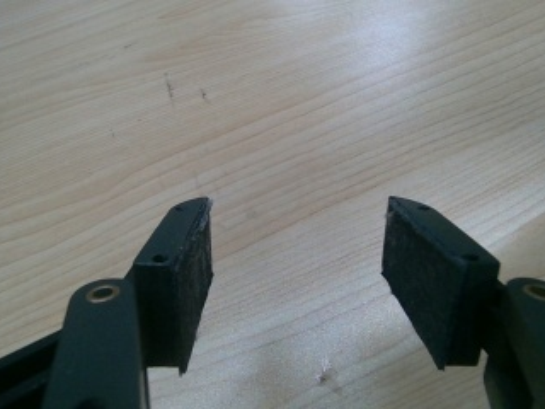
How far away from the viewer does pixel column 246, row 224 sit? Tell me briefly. 7.2 in.
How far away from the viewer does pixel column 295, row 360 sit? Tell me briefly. 5.7 in.
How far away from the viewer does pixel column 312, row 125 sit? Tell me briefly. 8.4 in.
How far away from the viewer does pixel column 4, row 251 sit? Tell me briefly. 7.7 in.
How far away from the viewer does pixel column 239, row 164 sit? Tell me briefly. 8.1 in.
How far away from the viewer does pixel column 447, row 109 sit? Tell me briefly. 8.0 in.
